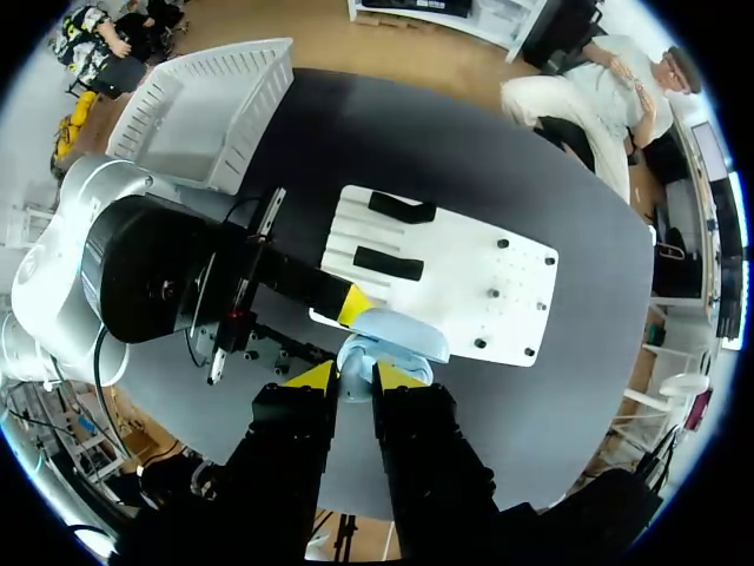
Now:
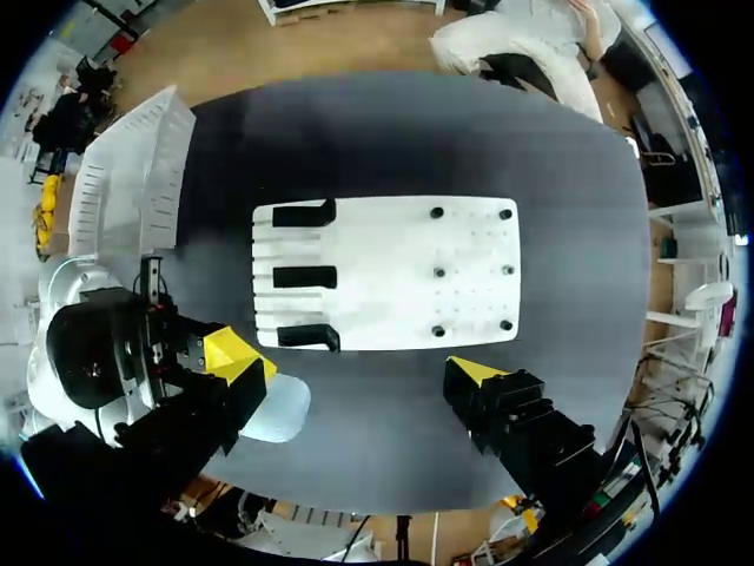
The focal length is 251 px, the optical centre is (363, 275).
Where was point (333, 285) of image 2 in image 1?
[416, 278]
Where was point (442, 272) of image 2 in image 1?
[496, 294]
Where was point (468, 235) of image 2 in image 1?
[520, 269]
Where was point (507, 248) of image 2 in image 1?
[544, 289]
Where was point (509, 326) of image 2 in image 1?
[531, 353]
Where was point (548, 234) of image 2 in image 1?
[574, 286]
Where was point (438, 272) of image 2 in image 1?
[494, 293]
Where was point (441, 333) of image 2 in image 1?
[481, 345]
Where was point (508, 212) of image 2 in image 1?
[552, 260]
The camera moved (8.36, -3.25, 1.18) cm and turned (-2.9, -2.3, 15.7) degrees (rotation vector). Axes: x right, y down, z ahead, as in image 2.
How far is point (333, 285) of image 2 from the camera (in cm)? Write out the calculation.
Same point in image 1: (416, 278)
Lens distortion: small
Without the rotation = (416, 278) rotated by (2.9, 2.3, -15.7) degrees = (424, 249)
Parallax in x = 424 - 333 = 91 px
Pixels from centre = 424 - 363 = 61 px
Depth = (focal length × move right - pixels from centre × move ahead) / parallax = (251 × 8.36 - 61 × 1.18) / 91 = (2098.36 - 71.98) / 91 = 2026.38 / 91 = 22.3 cm
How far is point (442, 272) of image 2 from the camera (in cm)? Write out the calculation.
Same point in image 1: (496, 294)
Lens distortion: too large to triangulate
Estimated depth ≈ 23.6 cm
